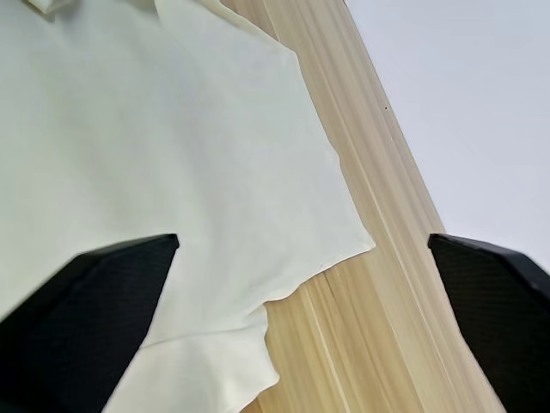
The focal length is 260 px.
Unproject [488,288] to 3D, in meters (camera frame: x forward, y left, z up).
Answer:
(0.067, -0.054, -0.018)

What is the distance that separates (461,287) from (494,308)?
15 millimetres

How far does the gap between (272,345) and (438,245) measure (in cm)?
14.8

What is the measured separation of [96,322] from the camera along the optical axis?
6.3cm

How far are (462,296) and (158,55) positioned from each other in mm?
264

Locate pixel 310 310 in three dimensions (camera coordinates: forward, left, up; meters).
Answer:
(0.239, -0.029, -0.083)

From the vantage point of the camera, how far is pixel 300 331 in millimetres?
221

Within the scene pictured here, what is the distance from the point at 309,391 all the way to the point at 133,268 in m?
0.188

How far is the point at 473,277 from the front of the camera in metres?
0.073

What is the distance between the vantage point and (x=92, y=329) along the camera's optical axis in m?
0.062

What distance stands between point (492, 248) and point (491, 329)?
0.069 ft

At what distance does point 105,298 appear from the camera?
0.212 ft

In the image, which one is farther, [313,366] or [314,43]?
[314,43]

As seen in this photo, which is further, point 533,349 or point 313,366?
point 313,366

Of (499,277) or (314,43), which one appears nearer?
(499,277)

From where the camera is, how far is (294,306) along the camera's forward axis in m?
0.226

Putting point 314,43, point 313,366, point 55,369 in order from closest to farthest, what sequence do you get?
1. point 55,369
2. point 313,366
3. point 314,43

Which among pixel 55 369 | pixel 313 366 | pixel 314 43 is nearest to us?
pixel 55 369

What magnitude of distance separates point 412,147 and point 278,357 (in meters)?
0.598

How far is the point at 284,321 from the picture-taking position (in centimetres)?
21.3

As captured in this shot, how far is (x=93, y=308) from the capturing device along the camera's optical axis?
62 mm

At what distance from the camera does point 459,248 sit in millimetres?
79

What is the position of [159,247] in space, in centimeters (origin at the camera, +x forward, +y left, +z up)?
(8.6, 4.0, -0.9)
